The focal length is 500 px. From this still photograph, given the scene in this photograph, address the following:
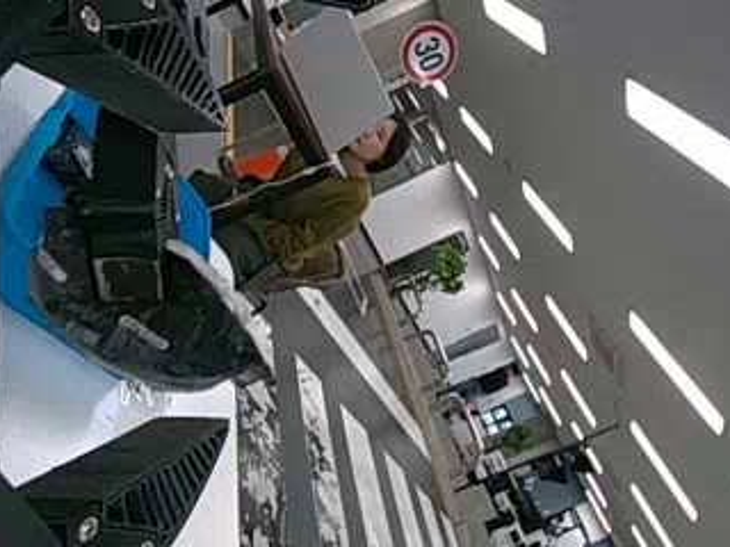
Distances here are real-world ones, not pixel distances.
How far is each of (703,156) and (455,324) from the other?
19.335ft

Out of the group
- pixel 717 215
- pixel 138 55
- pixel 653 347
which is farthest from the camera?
pixel 653 347

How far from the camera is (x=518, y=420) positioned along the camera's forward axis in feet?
26.952

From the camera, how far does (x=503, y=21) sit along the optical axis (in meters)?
4.863

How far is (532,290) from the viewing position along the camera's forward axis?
7.625 meters

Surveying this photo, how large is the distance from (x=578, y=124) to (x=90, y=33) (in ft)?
15.470

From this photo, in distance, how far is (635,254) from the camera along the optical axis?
4158mm

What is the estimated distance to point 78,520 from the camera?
5.25 inches

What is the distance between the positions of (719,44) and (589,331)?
4.636 meters

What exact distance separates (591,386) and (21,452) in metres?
7.719

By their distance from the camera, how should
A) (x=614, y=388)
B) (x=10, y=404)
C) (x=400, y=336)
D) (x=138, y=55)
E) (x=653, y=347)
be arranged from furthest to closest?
(x=400, y=336), (x=614, y=388), (x=653, y=347), (x=10, y=404), (x=138, y=55)

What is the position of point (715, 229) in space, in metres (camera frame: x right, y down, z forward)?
(2.171, -0.277, 2.865)

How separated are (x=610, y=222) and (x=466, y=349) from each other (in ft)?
14.284

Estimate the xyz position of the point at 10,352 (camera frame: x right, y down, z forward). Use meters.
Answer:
(-0.289, 0.065, 0.433)

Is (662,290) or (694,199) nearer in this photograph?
(694,199)

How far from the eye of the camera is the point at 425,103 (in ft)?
27.194

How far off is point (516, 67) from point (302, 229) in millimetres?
4327

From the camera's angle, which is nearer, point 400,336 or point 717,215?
point 717,215

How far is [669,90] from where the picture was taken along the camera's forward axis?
2757 millimetres

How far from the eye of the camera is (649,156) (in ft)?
10.810

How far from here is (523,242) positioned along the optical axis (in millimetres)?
7623

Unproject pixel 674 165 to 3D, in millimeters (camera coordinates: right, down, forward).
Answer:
(2022, -711, 3049)

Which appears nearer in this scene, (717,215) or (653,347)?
(717,215)
